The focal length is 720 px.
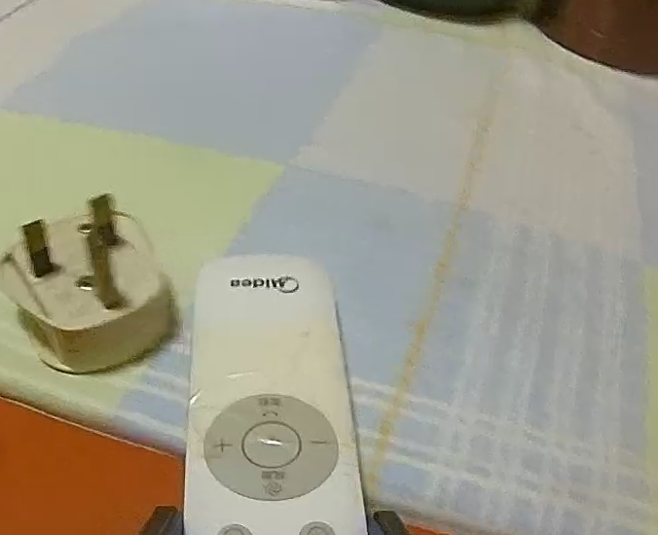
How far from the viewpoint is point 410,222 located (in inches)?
10.55

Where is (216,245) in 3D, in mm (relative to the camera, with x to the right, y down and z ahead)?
(-38, -8, 248)

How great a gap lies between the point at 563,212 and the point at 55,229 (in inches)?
7.56

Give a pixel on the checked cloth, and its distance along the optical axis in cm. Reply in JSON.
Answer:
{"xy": [471, 147], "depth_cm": 31.6}

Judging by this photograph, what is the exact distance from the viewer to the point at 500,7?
435 mm

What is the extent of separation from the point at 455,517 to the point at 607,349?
87 millimetres

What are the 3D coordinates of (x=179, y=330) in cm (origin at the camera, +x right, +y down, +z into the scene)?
(-4.5, 1.9, 21.7)

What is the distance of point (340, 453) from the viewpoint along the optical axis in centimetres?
14.8

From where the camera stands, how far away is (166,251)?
244 mm

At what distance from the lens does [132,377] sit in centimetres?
20.0

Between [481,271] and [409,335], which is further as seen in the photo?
[481,271]

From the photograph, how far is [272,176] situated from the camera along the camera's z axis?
0.928ft

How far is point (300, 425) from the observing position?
0.503 feet

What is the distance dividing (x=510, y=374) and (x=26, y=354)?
0.146 meters

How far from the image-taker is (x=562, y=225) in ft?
0.911

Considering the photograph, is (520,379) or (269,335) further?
(520,379)

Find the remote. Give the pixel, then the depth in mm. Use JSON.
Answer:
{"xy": [273, 438], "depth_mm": 151}

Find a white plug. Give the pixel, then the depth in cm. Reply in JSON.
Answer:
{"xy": [86, 299], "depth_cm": 19.7}

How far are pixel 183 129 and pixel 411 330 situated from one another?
14.3 centimetres

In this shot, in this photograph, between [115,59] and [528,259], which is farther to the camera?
[115,59]
